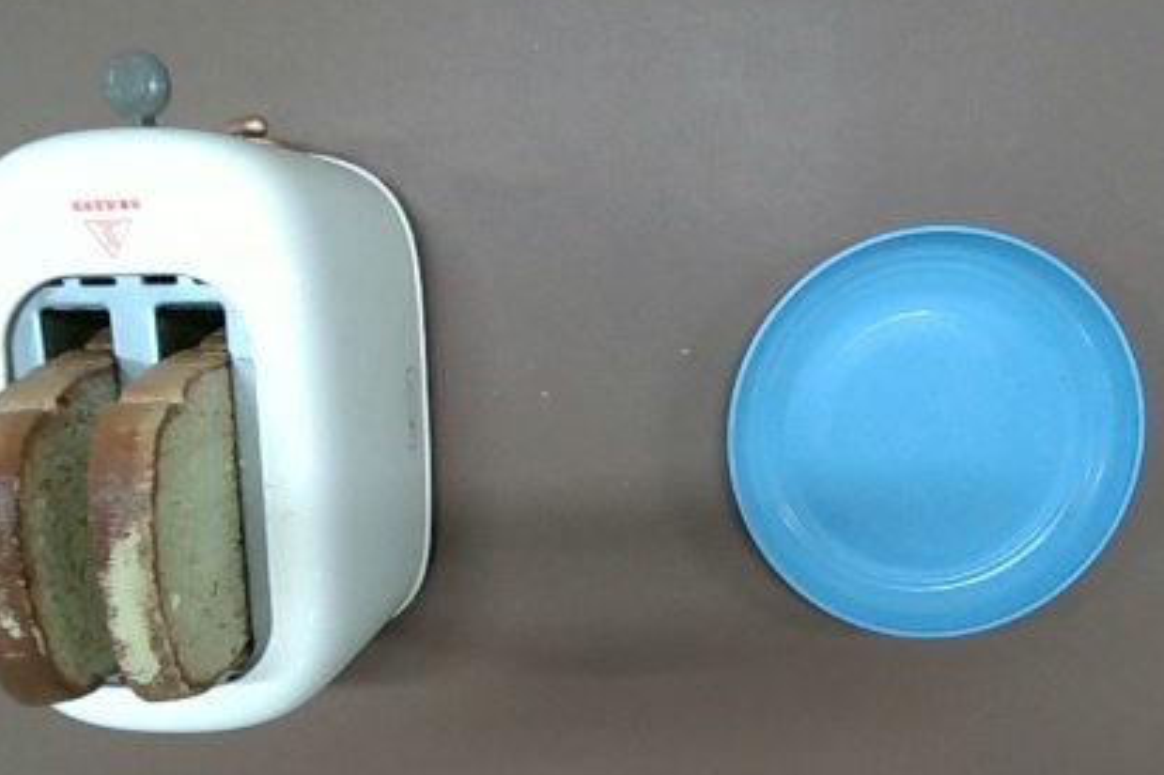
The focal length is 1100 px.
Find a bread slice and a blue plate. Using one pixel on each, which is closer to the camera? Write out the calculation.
Bread slice: pixel (21, 452), depth: about 32.5 cm
Blue plate: pixel (937, 429), depth: about 53.7 cm
Comparison: 32.5 < 53.7
Closer: bread slice
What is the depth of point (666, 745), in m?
0.58
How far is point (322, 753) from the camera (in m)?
0.58
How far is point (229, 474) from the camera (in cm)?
38.5
